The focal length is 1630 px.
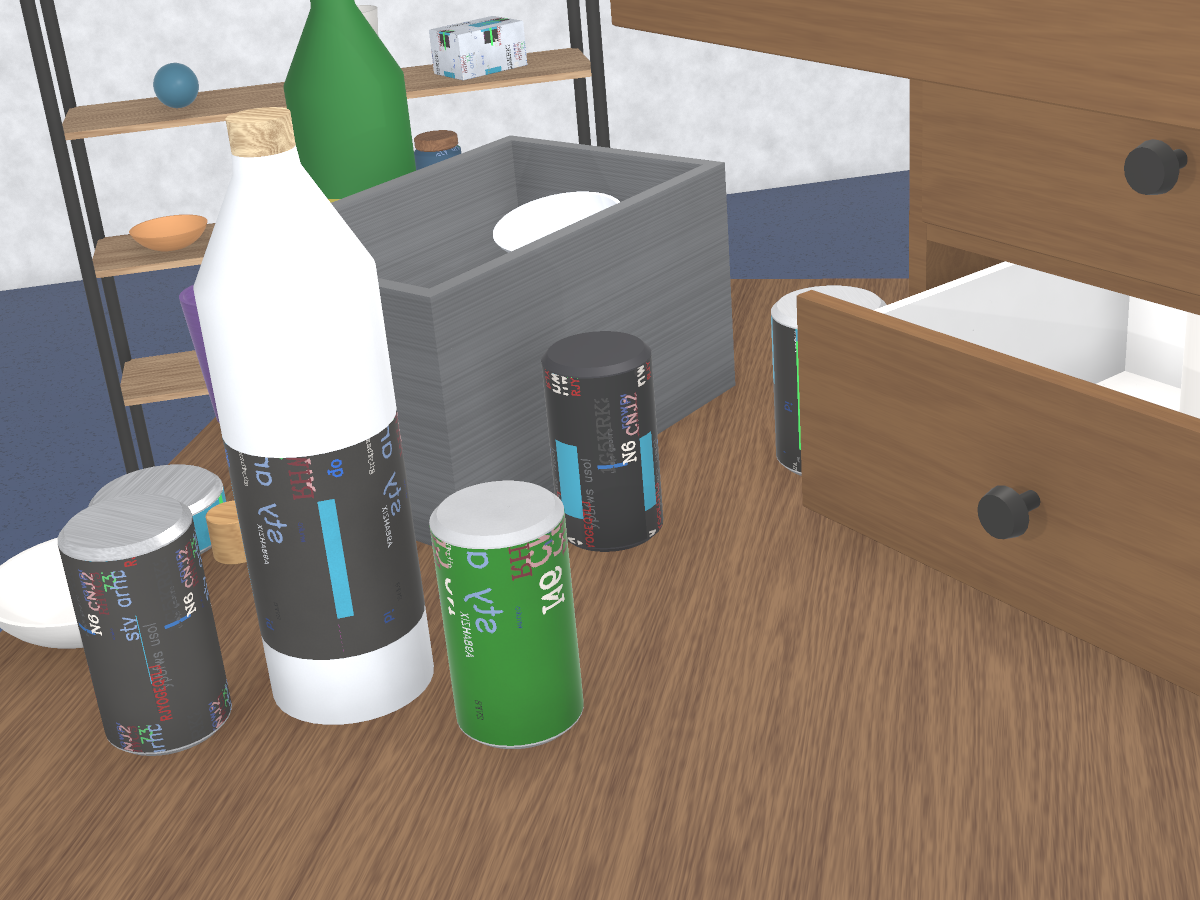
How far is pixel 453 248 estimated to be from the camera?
1.218 m

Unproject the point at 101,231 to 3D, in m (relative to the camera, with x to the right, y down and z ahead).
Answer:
(-0.679, -0.298, 2.221)

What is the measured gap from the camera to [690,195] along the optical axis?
1.117 metres

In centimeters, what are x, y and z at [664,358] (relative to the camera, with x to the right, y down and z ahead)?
(4.5, -6.4, 113.3)

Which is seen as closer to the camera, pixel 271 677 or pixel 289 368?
pixel 289 368

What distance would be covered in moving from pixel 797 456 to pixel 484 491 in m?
0.312

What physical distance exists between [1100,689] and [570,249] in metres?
0.419

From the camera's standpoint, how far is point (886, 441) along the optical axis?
0.915m

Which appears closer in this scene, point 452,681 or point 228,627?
point 452,681

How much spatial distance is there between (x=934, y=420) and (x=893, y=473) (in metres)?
0.052

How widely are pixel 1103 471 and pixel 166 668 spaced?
18.60 inches

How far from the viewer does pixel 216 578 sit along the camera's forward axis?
100.6 cm

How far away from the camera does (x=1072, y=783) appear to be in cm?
76.0

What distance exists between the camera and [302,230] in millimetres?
759

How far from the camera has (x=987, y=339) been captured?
3.405ft

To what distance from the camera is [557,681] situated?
0.808 m

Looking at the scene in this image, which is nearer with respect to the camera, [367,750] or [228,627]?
[367,750]
